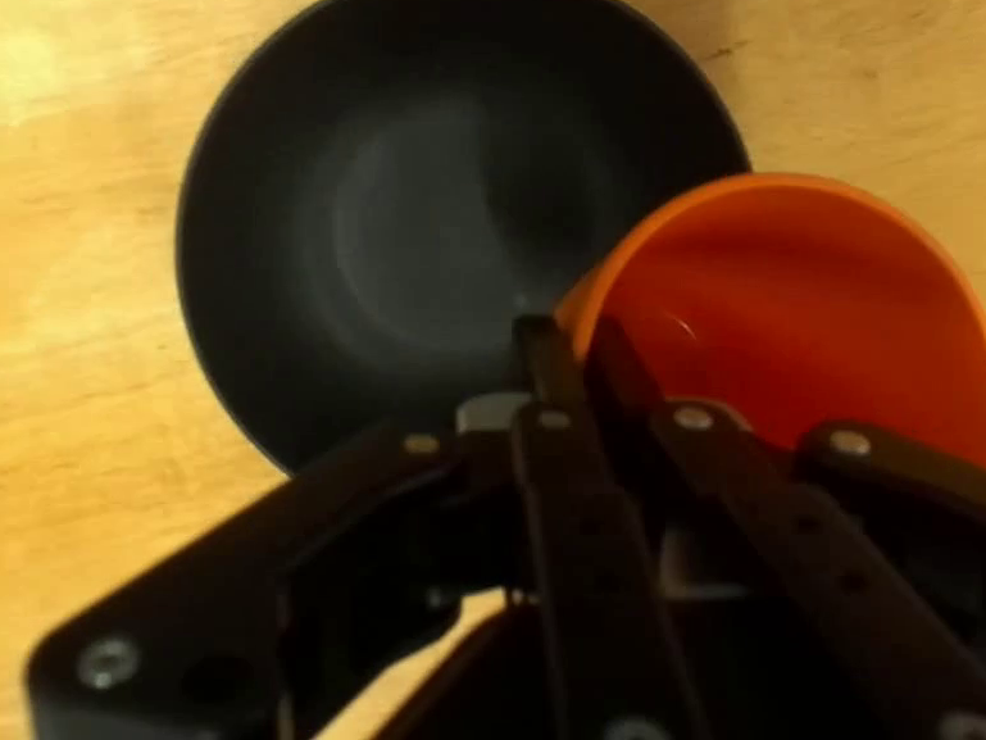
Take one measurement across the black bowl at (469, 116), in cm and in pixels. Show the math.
Real size ≈ 17.2 cm
Edge pixels: (212, 383), (617, 0)
Size in pixels = sqrt((617 - 212)^2 + (383 - 0)^2) = 557 px
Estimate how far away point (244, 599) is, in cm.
9.2
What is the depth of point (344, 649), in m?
0.111
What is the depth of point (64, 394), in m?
0.376
